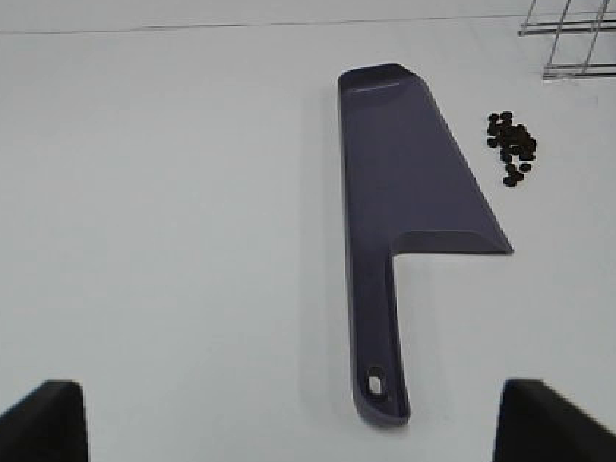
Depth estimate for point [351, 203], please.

Around 49.7 cm.

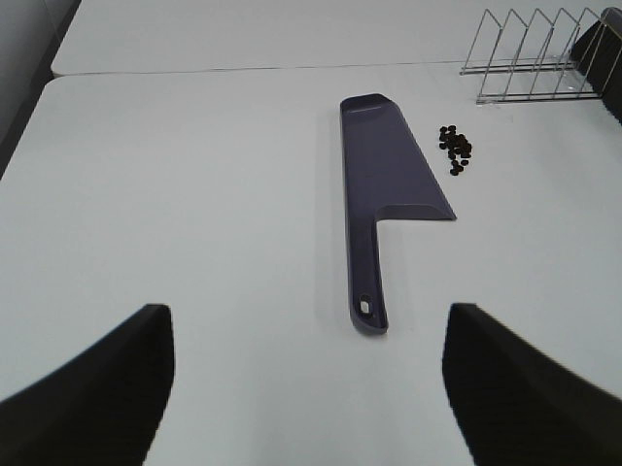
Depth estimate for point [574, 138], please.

Around 55.9 cm.

